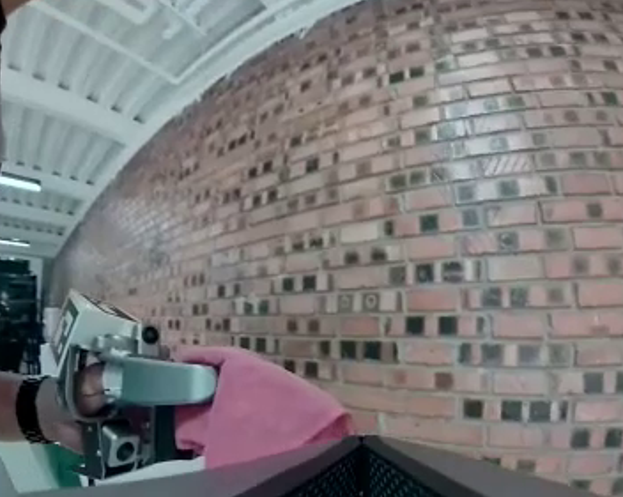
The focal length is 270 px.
What is the depth value of the spot at (x=517, y=409)? (in centimetres)
Answer:
I'd say 38 cm.
How far back from the lens is the spot at (x=505, y=389)? (in centimetres)
Answer:
I'd say 41 cm.
the spot at (x=367, y=206) further from lens than the spot at (x=586, y=331)
Answer:
yes
